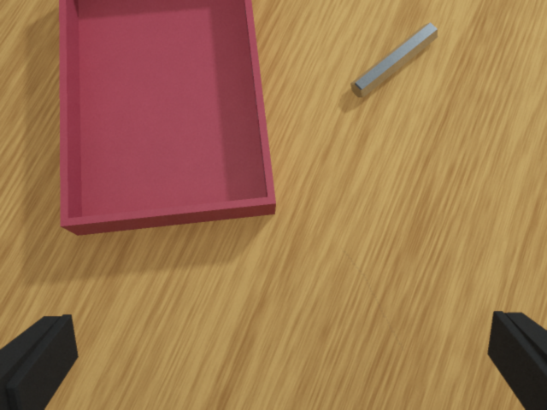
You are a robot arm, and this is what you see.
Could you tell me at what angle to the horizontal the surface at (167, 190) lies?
Approx. 0°
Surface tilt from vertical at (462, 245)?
Approx. 90°
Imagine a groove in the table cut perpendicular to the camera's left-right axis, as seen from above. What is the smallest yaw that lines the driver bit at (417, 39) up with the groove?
Approx. 45°
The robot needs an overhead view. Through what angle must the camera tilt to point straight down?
Approx. 15°
